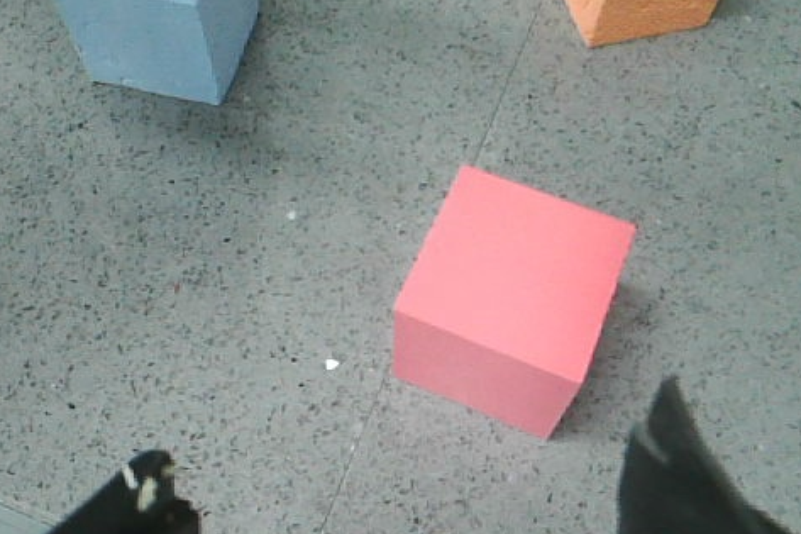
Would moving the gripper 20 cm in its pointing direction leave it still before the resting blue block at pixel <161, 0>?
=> yes
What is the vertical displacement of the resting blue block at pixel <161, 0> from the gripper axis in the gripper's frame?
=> Estimate: 5.7 cm up.
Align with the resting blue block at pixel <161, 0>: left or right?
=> The answer is left.
